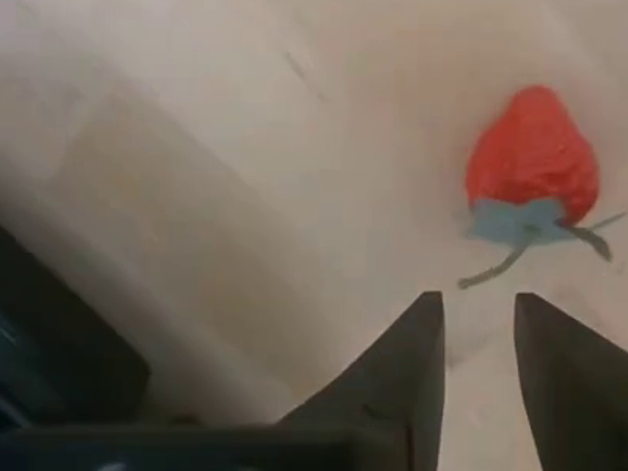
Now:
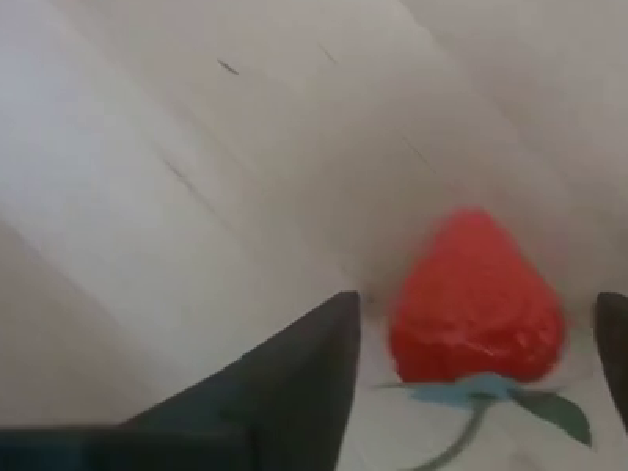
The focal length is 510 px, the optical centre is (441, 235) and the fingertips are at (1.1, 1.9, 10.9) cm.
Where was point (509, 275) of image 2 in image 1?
[559, 132]
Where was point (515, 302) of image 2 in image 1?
[568, 153]
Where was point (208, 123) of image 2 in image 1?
[319, 25]
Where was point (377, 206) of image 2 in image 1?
[455, 89]
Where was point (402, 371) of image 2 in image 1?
[473, 197]
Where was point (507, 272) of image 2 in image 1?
[558, 130]
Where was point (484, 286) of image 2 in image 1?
[540, 138]
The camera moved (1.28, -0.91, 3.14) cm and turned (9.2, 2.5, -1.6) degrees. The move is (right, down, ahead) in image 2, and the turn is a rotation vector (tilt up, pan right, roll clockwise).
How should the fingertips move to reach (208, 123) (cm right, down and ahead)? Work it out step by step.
Match in image 1: (319, 25)
Lens distortion: small
Corrected for the turn = (319, 25) rotated by (-9.2, -2.5, 1.6) degrees = (307, 110)
Disparity in x = 307 - 208 = 99 px
Pixels from centre = 307 - 441 = -134 px
Depth = (focal length × move right - pixels from centre × move ahead) / disparity = (510 × 1.28 - (-134) × 3.14) / 99 = (652.8 - (-420.76)) / 99 = 1073.56 / 99 = 10.8 cm
Right of the camera = (x - centre x) × depth / focal length = (208 - 441) × 10.8 / 510 = -4.9 cm
Down from the camera = (y - centre y) × depth / focal length = (123 - 235) × 10.8 / 510 = -2.4 cm
From the fingertips = (right, down, depth) - fingertips = (-4.9, -2.4, 10.8) - (1.1, 1.9, 10.9) = (-6.0, -4.3, -0.1) cm
Would the fingertips close on that exact spot? no
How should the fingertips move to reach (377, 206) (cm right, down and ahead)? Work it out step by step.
Match in image 1: (455, 89)
Lens distortion: small
Corrected for the turn = (455, 89) rotated by (-9.2, -2.5, 1.6) degrees = (435, 175)
Disparity in x = 435 - 377 = 58 px
Pixels from centre = 435 - 441 = -6 px
Depth = (focal length × move right - pixels from centre × move ahead) / disparity = (510 × 1.28 - (-6) × 3.14) / 58 = (652.8 - (-18.84)) / 58 = 671.64 / 58 = 11.6 cm
Right of the camera = (x - centre x) × depth / focal length = (377 - 441) × 11.6 / 510 = -1.5 cm
Down from the camera = (y - centre y) × depth / focal length = (206 - 235) × 11.6 / 510 = -0.7 cm
From the fingertips = (right, down, depth) - fingertips = (-1.5, -0.7, 11.6) - (1.1, 1.9, 10.9) = (-2.6, -2.6, 0.7) cm
Would the fingertips close on that exact spot? no
